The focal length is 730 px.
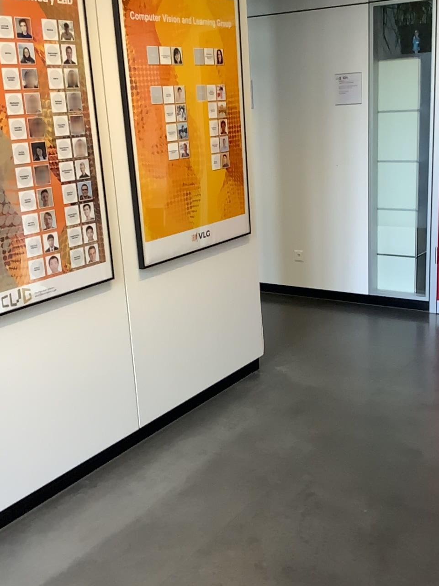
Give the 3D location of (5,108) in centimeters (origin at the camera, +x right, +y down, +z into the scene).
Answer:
(-77, -66, 267)

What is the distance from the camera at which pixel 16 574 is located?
2.59 metres

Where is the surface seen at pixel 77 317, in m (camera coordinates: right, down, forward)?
(-0.60, 0.11, 3.12)

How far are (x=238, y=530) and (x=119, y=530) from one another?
1.52ft

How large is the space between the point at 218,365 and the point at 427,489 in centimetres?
145

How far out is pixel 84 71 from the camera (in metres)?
3.01

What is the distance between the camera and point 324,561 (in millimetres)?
2538

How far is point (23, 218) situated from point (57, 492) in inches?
45.6

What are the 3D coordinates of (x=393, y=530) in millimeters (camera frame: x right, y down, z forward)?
(645, 883, 2681)

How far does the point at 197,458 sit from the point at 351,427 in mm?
781

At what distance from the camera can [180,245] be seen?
11.9 feet

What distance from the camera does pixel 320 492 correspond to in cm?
298

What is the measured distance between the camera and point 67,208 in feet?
9.81

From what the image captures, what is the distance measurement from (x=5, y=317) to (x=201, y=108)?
59.3 inches

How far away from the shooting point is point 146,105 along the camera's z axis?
3292 mm

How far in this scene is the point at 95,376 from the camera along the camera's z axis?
3257 mm

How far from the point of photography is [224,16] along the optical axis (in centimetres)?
371
